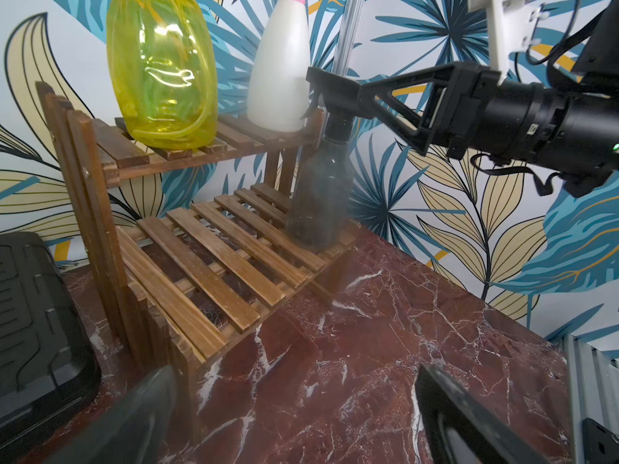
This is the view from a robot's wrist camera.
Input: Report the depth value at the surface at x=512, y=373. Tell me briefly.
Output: Around 485mm.
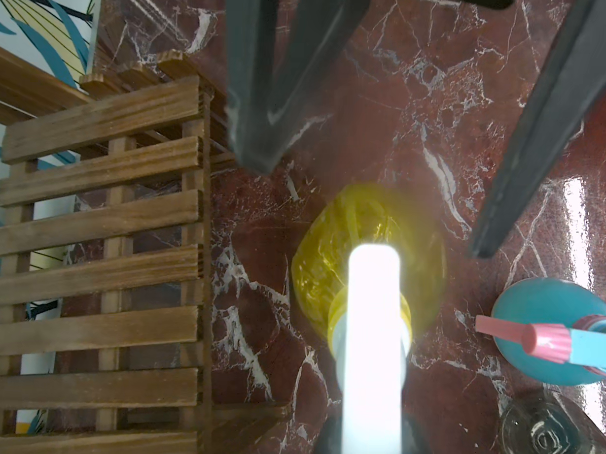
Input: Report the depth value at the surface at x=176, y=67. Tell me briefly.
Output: Around 292mm.
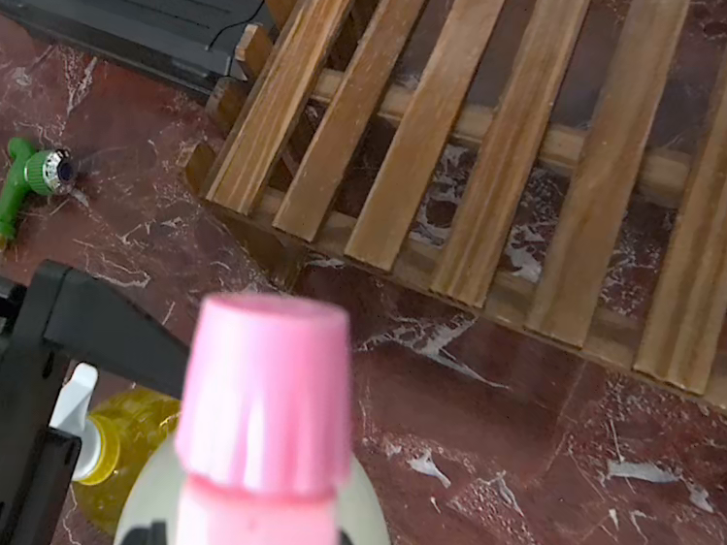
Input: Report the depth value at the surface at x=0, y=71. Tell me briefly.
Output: Around 621mm.
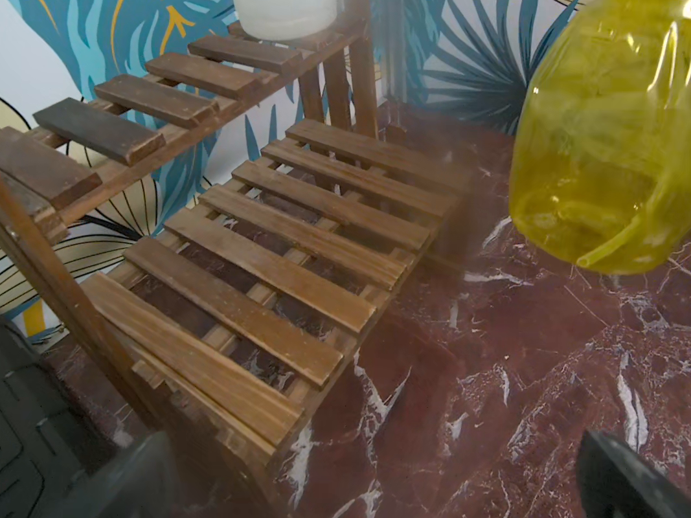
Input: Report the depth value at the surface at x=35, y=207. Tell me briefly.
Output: Around 219mm.
